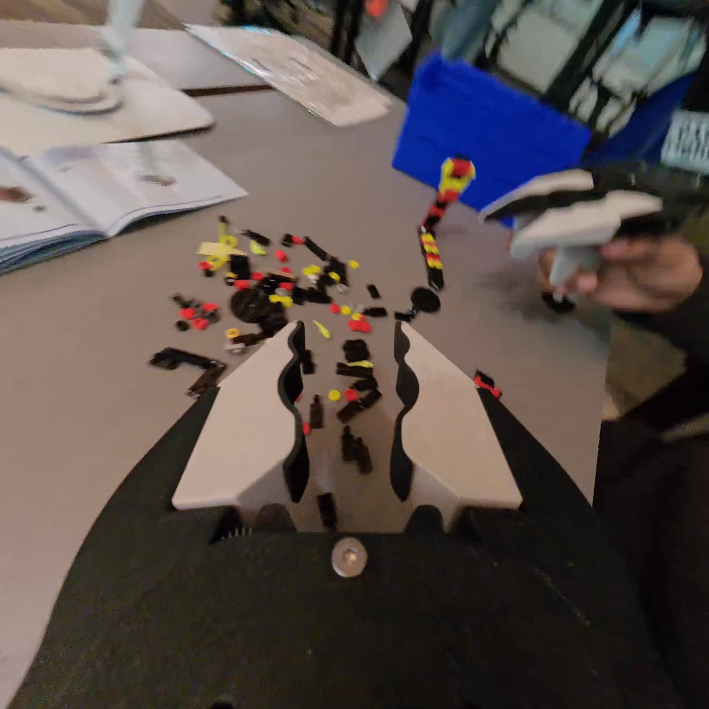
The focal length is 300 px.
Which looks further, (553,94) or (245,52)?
(553,94)

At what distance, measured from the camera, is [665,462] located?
24.2 centimetres

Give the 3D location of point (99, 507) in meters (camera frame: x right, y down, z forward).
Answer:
(-0.121, 0.073, 0.142)

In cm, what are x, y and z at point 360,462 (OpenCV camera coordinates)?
(0.4, 6.8, 18.7)

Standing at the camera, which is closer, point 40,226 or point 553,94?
point 40,226

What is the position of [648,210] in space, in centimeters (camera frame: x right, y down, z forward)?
(19.0, -9.3, 19.2)

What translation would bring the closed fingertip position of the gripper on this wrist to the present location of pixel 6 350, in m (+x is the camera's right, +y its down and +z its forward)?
(-0.192, 0.012, 0.011)

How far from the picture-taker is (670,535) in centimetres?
18.7

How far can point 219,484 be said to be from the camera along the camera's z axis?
65 millimetres

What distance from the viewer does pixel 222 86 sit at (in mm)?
403

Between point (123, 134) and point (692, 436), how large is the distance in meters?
0.598

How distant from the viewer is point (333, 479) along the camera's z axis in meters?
0.182

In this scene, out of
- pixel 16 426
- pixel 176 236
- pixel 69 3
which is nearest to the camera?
pixel 16 426

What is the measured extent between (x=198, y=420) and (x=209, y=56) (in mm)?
607

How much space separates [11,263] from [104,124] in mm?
188

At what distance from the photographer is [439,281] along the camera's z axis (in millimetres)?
310

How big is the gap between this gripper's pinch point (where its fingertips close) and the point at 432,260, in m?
0.209

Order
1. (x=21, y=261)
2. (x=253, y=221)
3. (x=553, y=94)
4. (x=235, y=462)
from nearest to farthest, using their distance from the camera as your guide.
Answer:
(x=235, y=462)
(x=21, y=261)
(x=253, y=221)
(x=553, y=94)

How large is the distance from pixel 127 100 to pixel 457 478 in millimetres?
468

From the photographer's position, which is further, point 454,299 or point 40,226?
point 454,299

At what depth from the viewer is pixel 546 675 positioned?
0.127ft

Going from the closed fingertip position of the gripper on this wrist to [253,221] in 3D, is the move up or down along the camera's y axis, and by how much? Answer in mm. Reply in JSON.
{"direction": "up", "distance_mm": 112}

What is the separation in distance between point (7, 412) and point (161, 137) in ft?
0.982

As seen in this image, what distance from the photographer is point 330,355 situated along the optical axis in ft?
0.753

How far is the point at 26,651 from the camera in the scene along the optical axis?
11.3 cm

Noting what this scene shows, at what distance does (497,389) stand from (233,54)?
0.622 meters

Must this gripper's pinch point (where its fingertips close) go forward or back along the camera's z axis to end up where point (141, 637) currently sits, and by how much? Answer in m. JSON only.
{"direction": "back", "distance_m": 0.111}
